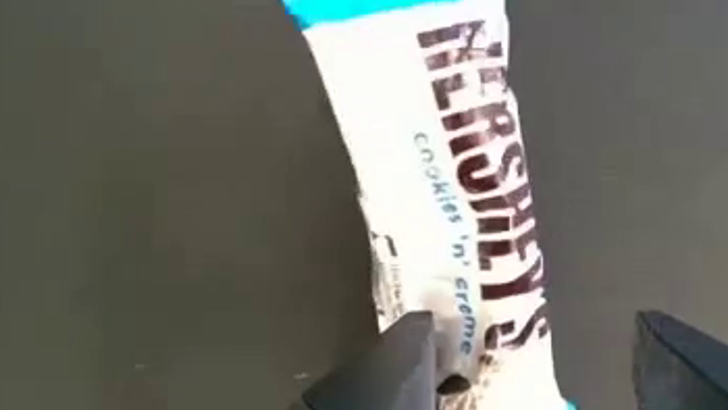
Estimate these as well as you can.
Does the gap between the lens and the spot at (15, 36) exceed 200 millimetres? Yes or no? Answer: No.
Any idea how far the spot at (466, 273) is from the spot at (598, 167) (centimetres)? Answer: Approx. 3.4 centimetres.
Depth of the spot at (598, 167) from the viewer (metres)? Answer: Approx. 0.116 metres.
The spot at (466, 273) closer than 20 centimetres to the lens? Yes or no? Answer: Yes.
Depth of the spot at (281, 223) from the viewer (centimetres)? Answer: Approx. 12.2 centimetres.
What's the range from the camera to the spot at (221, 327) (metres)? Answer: Approx. 0.123 metres.
